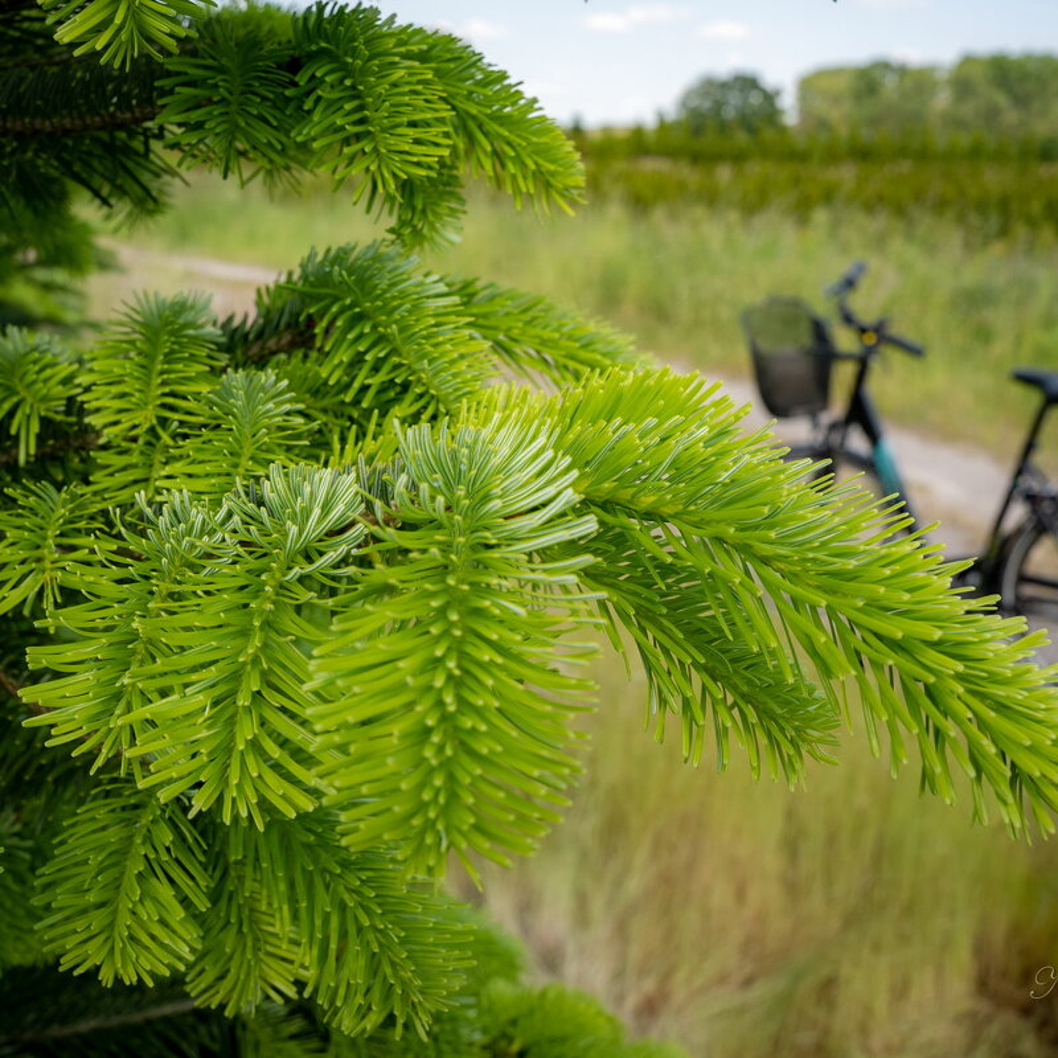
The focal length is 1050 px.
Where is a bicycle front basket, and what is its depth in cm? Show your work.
Location: (790, 356)
Endpoints: (773, 299), (806, 414)
Apparent span = sqrt((806 - 773)**2 + (414 - 299)**2) = 120 px
Physical span ~ 32.6 cm
Distance = focal length * physical span / apparent span = 1050 * 32.6 / 120 = 285.2 cm
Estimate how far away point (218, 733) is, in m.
0.666
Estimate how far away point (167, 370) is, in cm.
80.0
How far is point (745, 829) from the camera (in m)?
1.730
